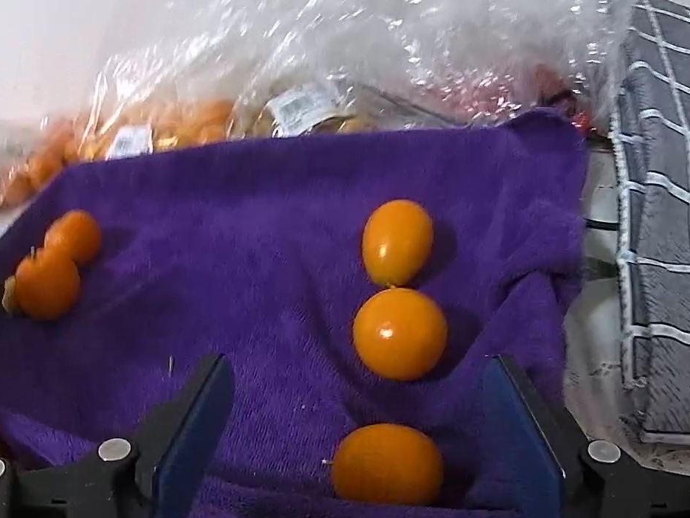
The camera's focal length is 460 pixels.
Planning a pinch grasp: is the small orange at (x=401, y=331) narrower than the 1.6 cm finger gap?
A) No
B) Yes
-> A
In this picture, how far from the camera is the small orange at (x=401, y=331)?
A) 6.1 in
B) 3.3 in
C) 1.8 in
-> A
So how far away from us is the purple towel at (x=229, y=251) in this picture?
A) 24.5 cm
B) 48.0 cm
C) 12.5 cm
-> A
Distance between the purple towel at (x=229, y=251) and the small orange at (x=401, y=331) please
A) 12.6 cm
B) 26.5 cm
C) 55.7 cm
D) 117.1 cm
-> A
